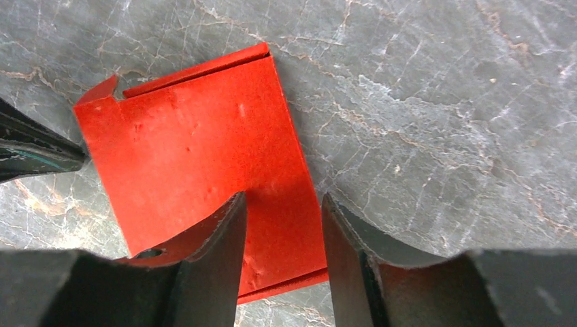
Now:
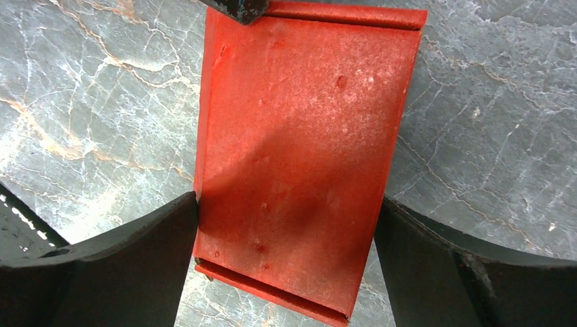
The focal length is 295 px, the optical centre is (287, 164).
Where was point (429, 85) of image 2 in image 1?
[359, 148]
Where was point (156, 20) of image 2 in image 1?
hidden
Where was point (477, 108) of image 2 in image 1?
[397, 165]
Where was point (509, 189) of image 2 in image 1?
[429, 229]
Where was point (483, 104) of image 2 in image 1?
[401, 162]
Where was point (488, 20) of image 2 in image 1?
[398, 99]
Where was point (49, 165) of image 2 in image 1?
[32, 221]
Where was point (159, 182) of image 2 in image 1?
hidden
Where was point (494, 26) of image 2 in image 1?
[403, 104]
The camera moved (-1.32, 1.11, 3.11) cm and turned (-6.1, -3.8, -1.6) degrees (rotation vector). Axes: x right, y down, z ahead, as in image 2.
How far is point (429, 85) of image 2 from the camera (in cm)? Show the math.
Match in image 1: (359, 148)
Lens distortion: small
Without the rotation = (359, 148) rotated by (6.1, 3.8, 1.6) degrees = (382, 118)
Parallax in x = 382 - 429 = -47 px
Pixels from centre = 382 - 287 = 95 px
Depth = (focal length * move right - pixels from centre * move ahead) / parallax = (295 * (-1.32) - 95 * 3.11) / (-47) = (-389.4 - 295.45) / (-47) = -684.85 / (-47) = 14.6 cm
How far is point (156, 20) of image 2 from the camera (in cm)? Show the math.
Match in image 1: hidden, so can't triangulate
Depth by eye ~ 14.7 cm
